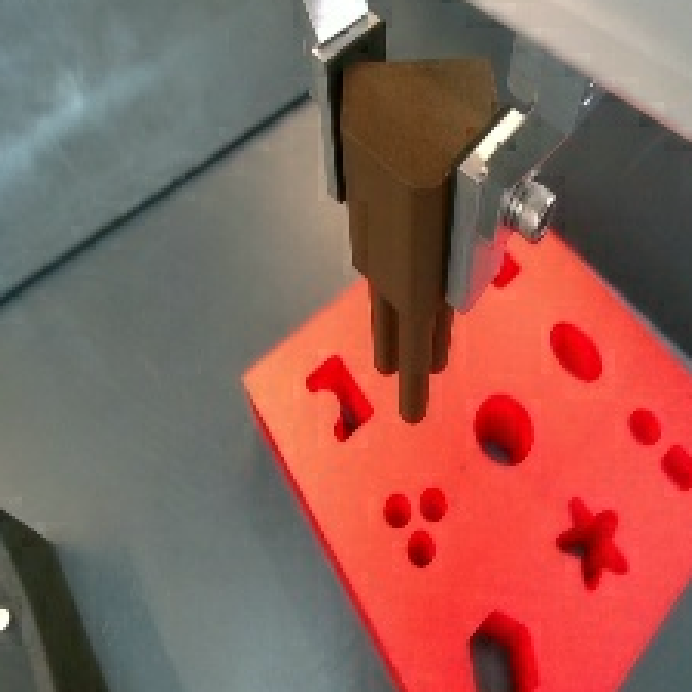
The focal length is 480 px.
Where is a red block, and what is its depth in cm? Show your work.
Pixel: (563, 480)
Opposite edges: (353, 598), (665, 349)
Span in the image = sqrt((665 - 353)**2 + (598 - 349)**2) = 399 px
Actual span ~ 23.0 cm
Distance = focal length * actual span / span in the image = 480 * 23.0 / 399 = 27.7 cm
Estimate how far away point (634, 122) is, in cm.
32.5
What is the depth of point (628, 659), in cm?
23.6
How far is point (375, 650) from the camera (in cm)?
28.1
